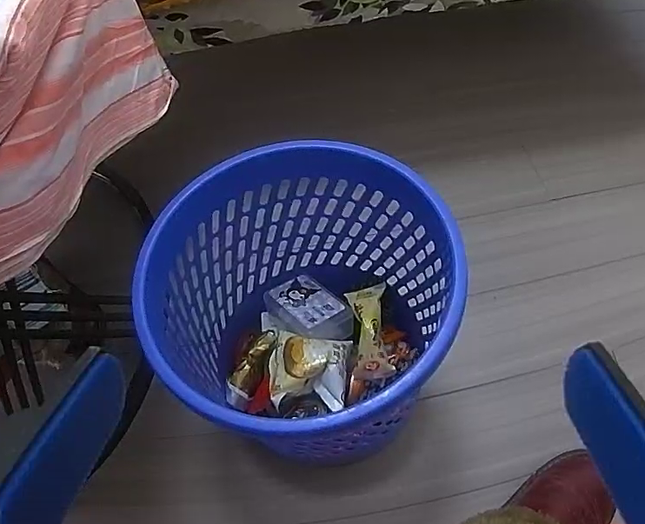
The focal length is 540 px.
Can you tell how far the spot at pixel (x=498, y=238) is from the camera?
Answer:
27.2 inches, roughly.
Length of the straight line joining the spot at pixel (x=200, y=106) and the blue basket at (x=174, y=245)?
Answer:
Roughly 20.6 inches in a straight line.
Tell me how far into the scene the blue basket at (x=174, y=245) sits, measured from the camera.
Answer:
Somewhere near 17.4 inches.
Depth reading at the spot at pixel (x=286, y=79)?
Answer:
Close to 35.7 inches.
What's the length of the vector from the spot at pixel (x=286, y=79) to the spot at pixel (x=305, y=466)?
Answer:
Roughly 25.4 inches in a straight line.
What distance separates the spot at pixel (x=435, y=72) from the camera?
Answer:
34.6 inches from the camera.
